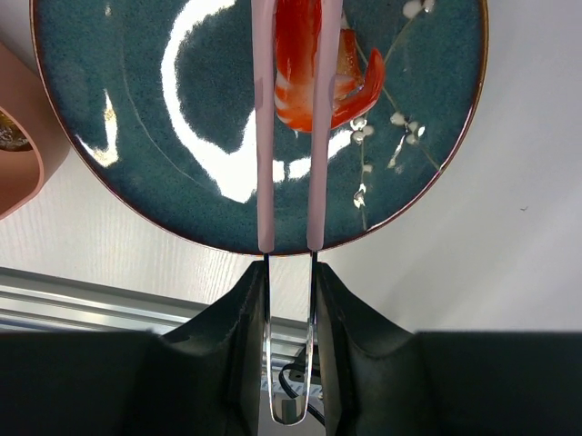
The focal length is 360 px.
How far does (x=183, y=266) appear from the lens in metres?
0.301

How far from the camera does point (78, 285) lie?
12.45 inches

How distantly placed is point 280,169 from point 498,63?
0.449ft

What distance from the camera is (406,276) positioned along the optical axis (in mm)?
314

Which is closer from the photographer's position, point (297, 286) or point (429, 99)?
point (429, 99)

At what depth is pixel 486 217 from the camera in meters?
0.269

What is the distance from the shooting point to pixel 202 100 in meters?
0.198

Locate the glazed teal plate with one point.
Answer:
(91, 118)

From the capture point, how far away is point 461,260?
0.988 feet

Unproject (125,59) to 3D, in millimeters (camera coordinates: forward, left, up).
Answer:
(176, 84, 81)

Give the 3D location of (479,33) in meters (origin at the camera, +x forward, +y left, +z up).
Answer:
(0.158, -0.083, 0.085)

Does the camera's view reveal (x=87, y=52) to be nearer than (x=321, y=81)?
No

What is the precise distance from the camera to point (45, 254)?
11.38 inches

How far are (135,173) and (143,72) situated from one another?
0.194 ft

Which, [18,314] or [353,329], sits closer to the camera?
[353,329]

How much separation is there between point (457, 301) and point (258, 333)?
0.932 ft

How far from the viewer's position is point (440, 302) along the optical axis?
0.341 m

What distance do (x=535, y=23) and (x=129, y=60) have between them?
8.17 inches
